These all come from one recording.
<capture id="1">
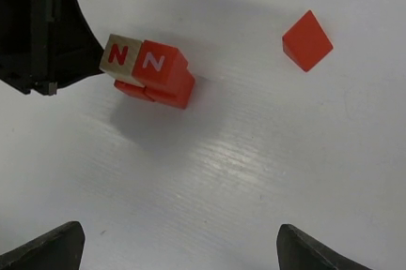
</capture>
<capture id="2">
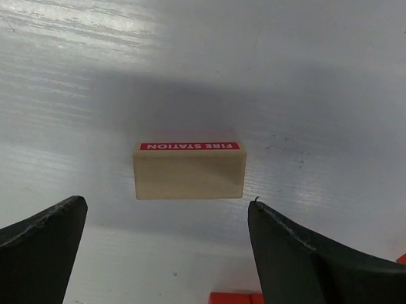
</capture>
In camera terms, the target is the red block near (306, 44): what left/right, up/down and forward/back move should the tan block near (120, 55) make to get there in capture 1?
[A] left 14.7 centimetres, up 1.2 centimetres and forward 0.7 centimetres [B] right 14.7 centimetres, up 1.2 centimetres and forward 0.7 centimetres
B
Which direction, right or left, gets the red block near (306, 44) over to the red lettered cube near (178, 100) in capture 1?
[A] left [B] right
A
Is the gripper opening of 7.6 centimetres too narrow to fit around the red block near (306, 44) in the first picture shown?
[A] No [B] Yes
A
